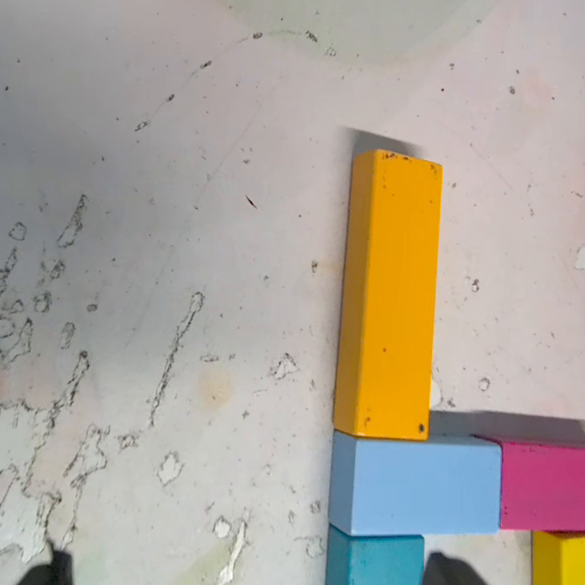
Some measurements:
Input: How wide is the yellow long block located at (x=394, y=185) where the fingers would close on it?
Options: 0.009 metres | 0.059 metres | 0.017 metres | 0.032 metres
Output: 0.032 metres
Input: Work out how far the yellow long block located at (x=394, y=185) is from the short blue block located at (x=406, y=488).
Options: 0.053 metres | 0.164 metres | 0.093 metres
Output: 0.093 metres
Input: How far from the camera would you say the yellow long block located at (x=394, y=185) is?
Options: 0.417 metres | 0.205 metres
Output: 0.205 metres
